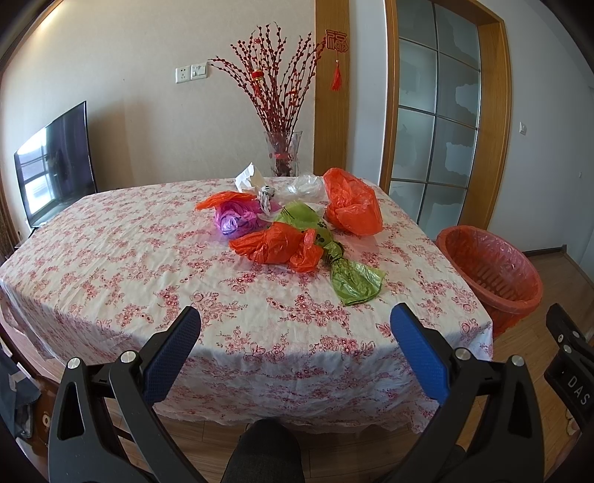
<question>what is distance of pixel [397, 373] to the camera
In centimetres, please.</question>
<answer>23.8 centimetres.</answer>
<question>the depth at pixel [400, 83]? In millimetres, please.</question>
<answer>1084 millimetres.</answer>
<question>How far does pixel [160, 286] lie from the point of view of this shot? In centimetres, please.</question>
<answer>26.6 centimetres.</answer>
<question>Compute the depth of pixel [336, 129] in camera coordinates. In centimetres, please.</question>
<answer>98.4 centimetres.</answer>
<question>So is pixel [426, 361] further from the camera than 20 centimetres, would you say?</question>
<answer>No.</answer>
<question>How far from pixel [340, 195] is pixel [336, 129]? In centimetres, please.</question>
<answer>76.1 centimetres.</answer>
